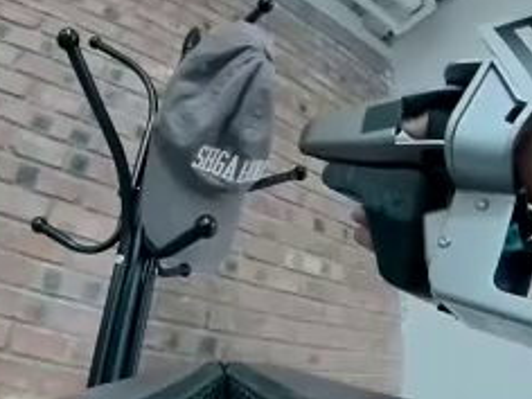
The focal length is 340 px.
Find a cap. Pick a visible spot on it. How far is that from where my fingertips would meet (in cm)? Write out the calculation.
Where the fingertips would meet: pixel (241, 357), depth ≈ 11.0 cm
Cap: pixel (217, 104), depth ≈ 31.2 cm
Ahead = object depth - fingertip depth = 31.2 - 11.0 = 20.2 cm
Right of the fingertips ≈ -0.9 cm
Down from the fingertips ≈ -14.4 cm
Distance = √(ahead² + right² + down²) = √(20.2² + (-0.9)² + (-14.4)²) = 24.8 cm
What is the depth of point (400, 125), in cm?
15.8
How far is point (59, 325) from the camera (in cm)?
55.7
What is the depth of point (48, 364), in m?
0.530
